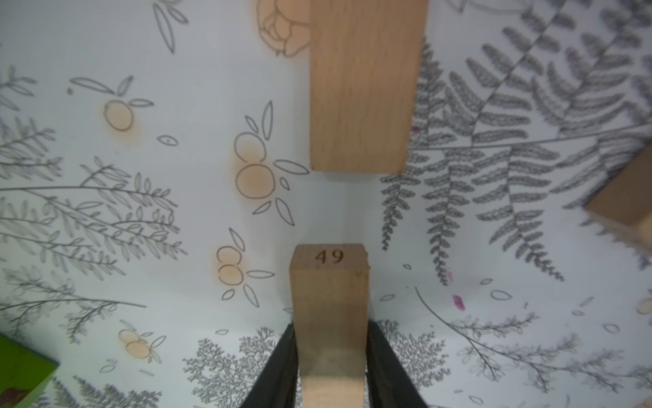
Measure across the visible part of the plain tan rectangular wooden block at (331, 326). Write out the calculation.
True size ≈ 2.5 cm
Edges: (294, 326), (367, 326)
Size in pixels = 367 - 294 = 73 px
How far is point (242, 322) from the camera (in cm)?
9.6
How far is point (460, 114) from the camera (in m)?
0.068
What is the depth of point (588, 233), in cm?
8.0
